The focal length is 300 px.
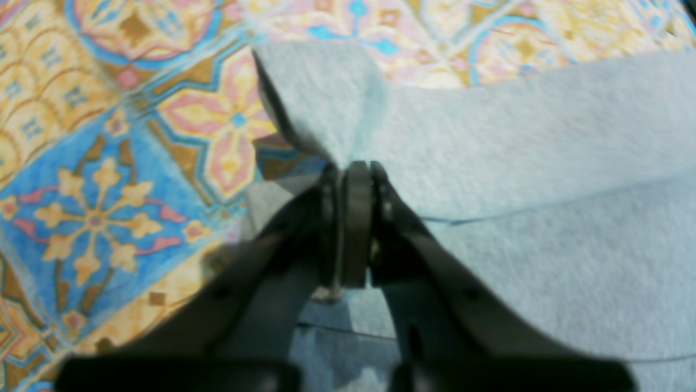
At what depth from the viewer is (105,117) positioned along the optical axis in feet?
0.533

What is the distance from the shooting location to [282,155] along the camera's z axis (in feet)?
0.580

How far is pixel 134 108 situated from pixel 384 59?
0.503 feet

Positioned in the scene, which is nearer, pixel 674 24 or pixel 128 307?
pixel 128 307

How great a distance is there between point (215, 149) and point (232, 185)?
0.90 inches

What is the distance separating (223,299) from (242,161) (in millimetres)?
125

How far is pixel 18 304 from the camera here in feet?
0.484

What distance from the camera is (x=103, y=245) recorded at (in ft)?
0.513

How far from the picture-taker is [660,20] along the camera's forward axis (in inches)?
9.30

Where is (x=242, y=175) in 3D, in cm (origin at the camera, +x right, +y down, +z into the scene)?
(-6.5, -1.4, 17.2)

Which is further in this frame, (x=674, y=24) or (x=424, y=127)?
(x=674, y=24)

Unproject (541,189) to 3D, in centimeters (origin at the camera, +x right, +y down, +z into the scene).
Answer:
(11.0, -0.6, 17.2)

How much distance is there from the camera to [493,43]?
0.210 meters

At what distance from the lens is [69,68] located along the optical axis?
162mm

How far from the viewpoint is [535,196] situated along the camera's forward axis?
0.562 ft

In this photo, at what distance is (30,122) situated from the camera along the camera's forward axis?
0.156m

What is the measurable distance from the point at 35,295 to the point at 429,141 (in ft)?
0.737

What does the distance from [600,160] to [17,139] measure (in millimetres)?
329

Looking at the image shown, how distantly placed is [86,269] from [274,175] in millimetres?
110

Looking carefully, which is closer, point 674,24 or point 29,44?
point 29,44

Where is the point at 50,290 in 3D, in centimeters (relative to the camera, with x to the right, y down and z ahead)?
(-15.7, 4.7, 15.0)
